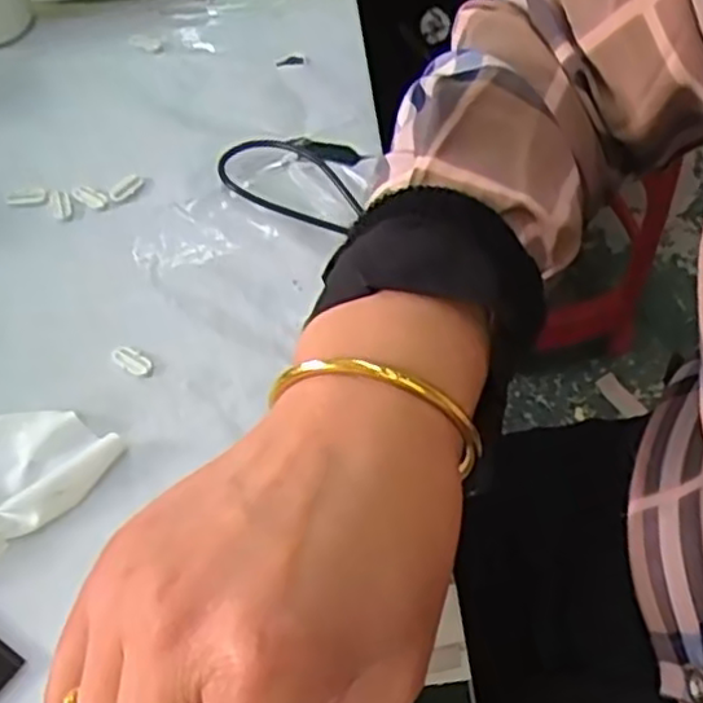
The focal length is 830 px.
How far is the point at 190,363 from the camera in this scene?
1.222ft

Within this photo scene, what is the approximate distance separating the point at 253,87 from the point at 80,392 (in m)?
0.214

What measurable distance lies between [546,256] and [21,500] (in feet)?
0.719

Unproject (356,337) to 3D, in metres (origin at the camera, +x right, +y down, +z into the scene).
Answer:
(0.002, -0.004, 0.238)

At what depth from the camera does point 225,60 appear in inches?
19.38

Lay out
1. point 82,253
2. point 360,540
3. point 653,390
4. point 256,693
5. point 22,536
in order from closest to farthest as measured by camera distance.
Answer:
point 256,693
point 360,540
point 22,536
point 82,253
point 653,390

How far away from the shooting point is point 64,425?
349 millimetres

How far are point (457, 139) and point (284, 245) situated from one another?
0.151 metres

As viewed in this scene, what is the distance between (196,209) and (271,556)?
0.905 feet

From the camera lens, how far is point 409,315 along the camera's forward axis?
0.239 m

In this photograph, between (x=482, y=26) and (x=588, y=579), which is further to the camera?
(x=588, y=579)

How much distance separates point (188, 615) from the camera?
0.588 feet

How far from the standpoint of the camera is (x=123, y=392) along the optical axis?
0.363 metres

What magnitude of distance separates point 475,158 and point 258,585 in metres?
0.165

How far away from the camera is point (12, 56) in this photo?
489mm

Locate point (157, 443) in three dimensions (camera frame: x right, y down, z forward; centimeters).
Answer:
(-8.2, 3.9, 35.2)

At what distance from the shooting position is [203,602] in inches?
7.11

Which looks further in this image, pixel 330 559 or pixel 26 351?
pixel 26 351

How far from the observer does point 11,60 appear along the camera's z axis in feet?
1.597

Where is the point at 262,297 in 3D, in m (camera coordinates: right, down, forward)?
(-0.042, -0.025, 0.397)

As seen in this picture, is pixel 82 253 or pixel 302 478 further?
pixel 82 253

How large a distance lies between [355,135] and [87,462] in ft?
0.777

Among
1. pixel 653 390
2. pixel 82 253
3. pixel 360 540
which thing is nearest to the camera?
pixel 360 540
